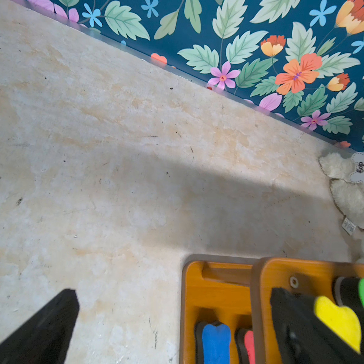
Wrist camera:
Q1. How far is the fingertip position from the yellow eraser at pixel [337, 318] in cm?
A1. 11.0 centimetres

